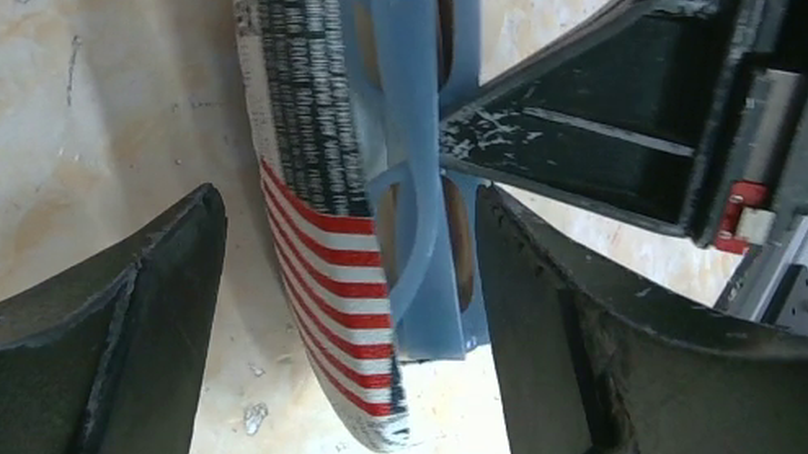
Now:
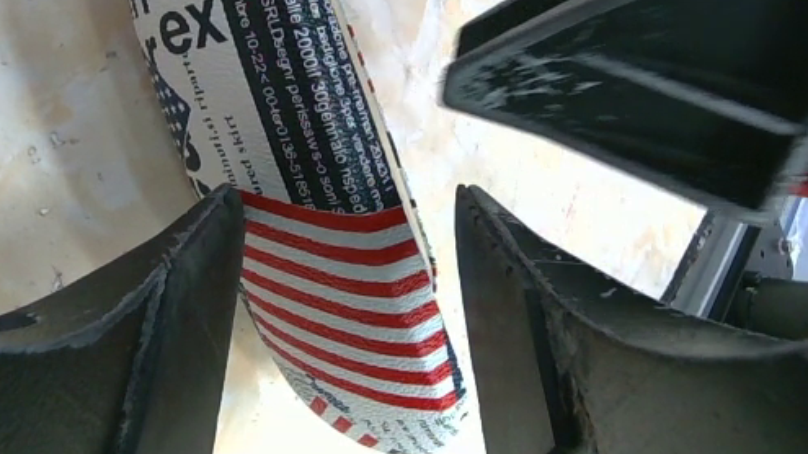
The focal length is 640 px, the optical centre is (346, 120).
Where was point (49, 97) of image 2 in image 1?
[193, 63]
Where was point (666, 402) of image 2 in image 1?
on the gripper
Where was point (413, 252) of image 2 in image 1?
moved
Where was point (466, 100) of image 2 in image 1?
moved
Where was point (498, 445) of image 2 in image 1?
on the gripper
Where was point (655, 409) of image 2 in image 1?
on the gripper
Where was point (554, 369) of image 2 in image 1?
on the gripper
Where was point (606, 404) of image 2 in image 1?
on the gripper
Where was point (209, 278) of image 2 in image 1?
on the gripper
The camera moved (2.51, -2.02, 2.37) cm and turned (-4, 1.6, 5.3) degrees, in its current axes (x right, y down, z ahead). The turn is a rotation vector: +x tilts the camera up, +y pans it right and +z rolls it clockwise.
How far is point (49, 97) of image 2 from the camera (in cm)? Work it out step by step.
Match in image 1: (193, 63)
Lens distortion: small
Corrected for the turn = (193, 63) rotated by (4, -1.6, -5.3) degrees = (166, 33)
Disparity in x = 166 - 49 = 117 px
Pixels from centre = 166 - 346 = -180 px
Depth = (focal length * move right - pixels from centre * move ahead) / disparity = (640 * 2.51 - (-180) * 2.37) / 117 = (1606.4 - (-426.6)) / 117 = 2033 / 117 = 17.4 cm
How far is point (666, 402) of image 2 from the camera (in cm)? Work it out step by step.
Match in image 1: it moves with the camera, so can't triangulate
Estimated depth ≈ 5.1 cm
